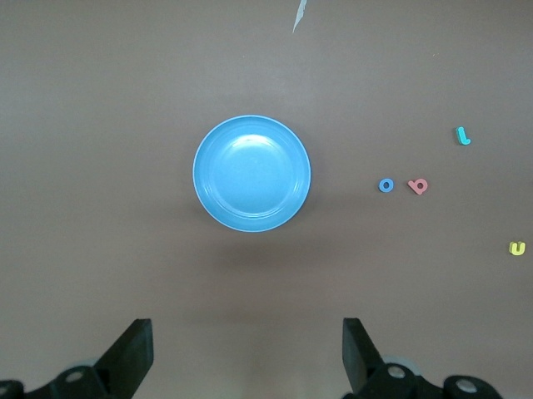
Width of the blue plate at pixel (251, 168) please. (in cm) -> 19.6 centimetres
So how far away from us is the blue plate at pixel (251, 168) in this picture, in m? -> 0.557 metres
